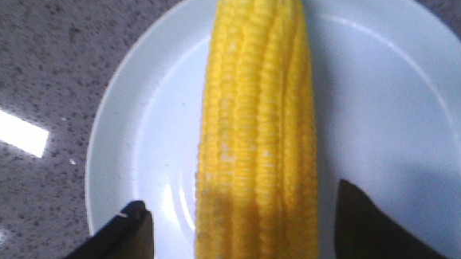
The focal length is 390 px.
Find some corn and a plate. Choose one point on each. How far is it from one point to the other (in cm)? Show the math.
Corn: at (255, 240), depth ≈ 13.2 cm
Plate: at (406, 103), depth ≈ 17.1 cm
Offset across the image ≈ 8.2 cm
Depth offset = 17.1 - 13.2 = 3.9 cm
Straight-line distance = sqrt(offset across the image^2 + depth offset^2) = sqrt(8.2^2 + 3.9^2) = 9.1 cm
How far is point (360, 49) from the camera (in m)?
0.18
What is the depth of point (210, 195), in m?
0.14
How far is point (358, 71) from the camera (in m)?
0.18
